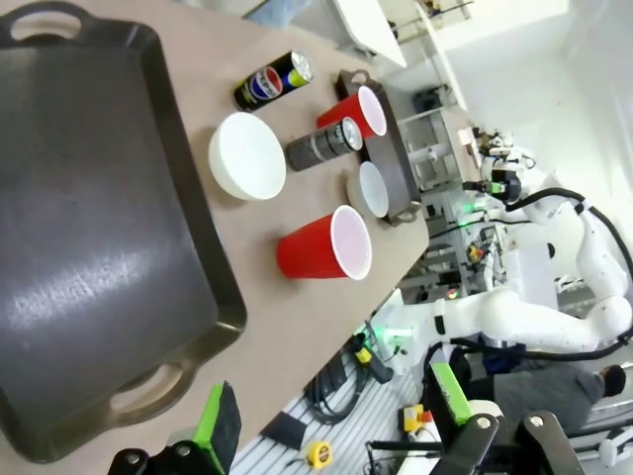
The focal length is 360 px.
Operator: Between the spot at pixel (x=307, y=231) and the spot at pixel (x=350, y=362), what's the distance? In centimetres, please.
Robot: They're about 50.9 cm apart.
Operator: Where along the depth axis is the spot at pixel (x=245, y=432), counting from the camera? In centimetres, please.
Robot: That's 38.5 cm.
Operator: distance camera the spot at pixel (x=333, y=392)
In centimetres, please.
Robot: It's about 77.5 cm away.
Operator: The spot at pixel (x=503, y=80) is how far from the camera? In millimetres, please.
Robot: 4137 mm or so.
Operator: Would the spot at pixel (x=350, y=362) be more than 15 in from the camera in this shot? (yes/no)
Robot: Yes
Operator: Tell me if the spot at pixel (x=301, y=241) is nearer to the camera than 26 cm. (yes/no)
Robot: No
